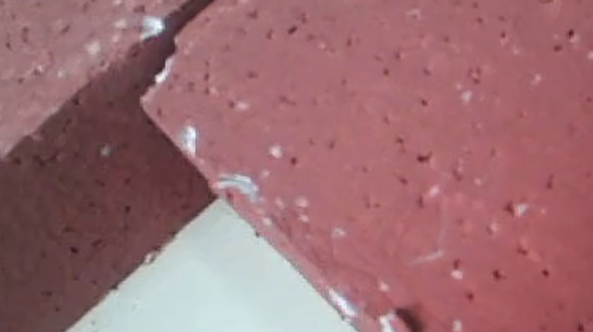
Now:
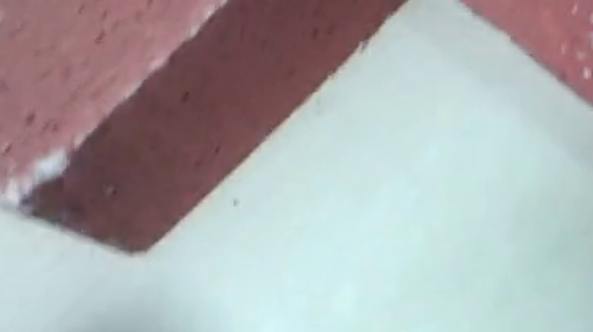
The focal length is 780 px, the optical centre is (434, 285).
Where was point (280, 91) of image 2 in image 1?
[31, 316]
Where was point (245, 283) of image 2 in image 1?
out of view
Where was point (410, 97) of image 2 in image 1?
[200, 318]
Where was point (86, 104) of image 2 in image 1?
out of view
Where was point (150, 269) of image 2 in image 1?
out of view
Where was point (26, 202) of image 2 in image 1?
out of view
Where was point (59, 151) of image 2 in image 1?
out of view
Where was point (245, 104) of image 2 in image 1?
out of view
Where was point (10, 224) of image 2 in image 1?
out of view
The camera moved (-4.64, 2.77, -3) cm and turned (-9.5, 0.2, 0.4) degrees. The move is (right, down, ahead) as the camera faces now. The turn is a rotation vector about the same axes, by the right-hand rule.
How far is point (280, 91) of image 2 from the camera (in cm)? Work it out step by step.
Match in image 1: (31, 316)
Lens distortion: small
Corrected for the turn = (31, 316) rotated by (9.5, -0.2, -0.4) degrees = (25, 189)
Disparity in x = 25 - 280 = -255 px
Pixels from centre = 25 - 434 = -409 px
Depth = (focal length × move right - pixels from centre × move ahead) / disparity = (780 × (-4.64) - (-409) × (-3)) / (-255) = (-3619.2 - 1227) / (-255) = -4846.2 / (-255) = 19.0 cm
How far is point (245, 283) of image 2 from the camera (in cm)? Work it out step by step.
Match in image 1: out of view, so can't triangulate
Depth ≈ 19.6 cm
